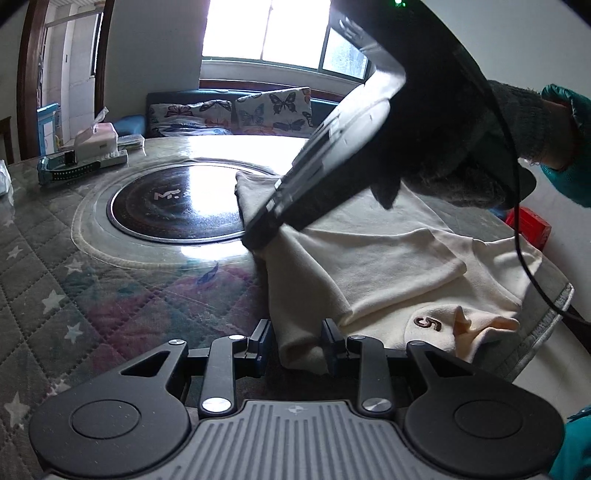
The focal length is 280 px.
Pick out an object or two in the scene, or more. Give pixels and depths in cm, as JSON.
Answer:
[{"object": "butterfly-print sofa", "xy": [236, 114], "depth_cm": 181.9}, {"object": "cream garment", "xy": [373, 254], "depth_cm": 25.9}]

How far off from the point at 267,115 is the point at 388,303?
203.3 cm

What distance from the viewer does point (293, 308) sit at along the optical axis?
0.173 meters

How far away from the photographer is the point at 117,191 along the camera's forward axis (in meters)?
0.317

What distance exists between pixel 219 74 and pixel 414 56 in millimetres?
2841

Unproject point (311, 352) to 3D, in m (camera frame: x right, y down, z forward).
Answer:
(0.009, 0.055, 0.156)

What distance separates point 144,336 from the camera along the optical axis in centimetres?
15.9

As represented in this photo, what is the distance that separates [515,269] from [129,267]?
47.2 cm

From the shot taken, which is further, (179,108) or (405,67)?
(179,108)

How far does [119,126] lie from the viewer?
120.5cm

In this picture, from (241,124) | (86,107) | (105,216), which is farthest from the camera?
(86,107)

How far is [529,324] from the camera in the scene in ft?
0.741

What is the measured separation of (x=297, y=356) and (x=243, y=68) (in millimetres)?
2932

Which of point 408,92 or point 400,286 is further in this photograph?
point 400,286

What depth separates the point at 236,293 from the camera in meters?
0.208

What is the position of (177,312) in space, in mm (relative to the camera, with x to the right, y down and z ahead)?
(-84, 37, 181)

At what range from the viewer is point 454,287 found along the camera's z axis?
24.5 cm

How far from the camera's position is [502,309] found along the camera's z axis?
22.4cm
